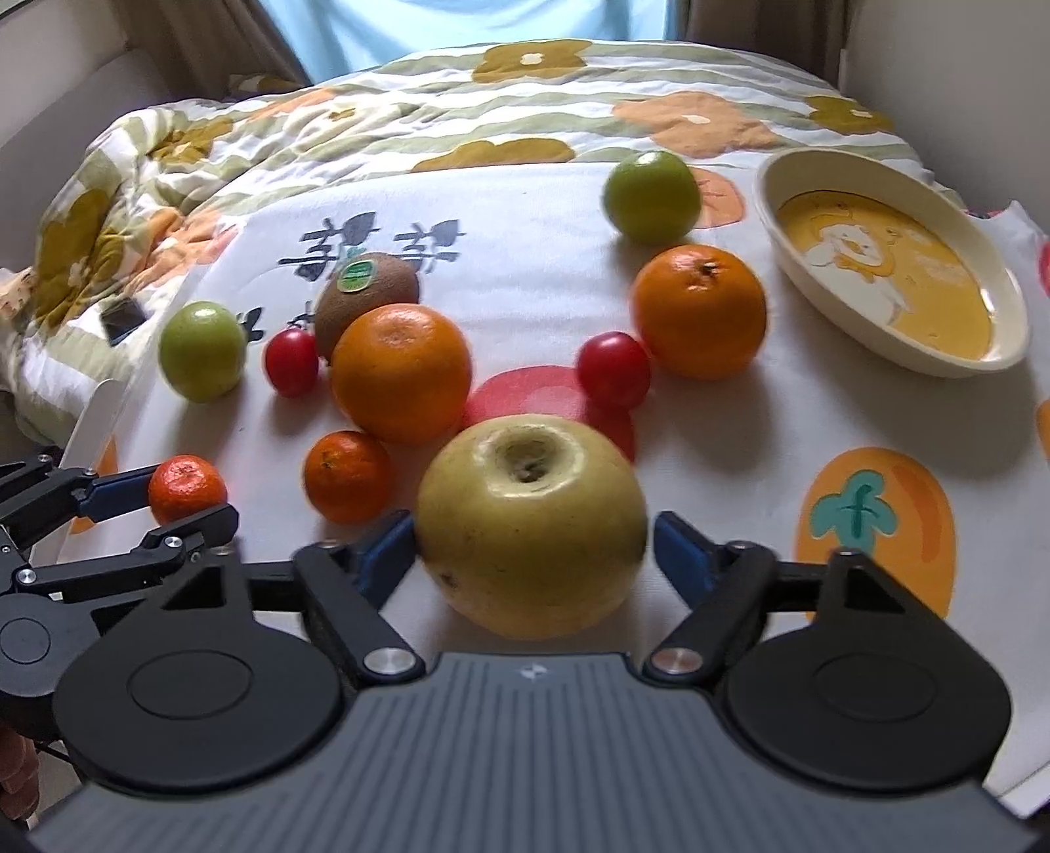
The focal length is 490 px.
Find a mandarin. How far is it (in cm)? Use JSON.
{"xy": [187, 489], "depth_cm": 17.0}
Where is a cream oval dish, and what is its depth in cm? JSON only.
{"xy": [761, 184], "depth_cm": 23.8}
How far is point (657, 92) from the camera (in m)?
0.795
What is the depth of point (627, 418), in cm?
20.4
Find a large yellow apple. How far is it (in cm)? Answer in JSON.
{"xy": [531, 525], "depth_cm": 10.8}
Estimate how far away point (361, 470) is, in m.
0.172
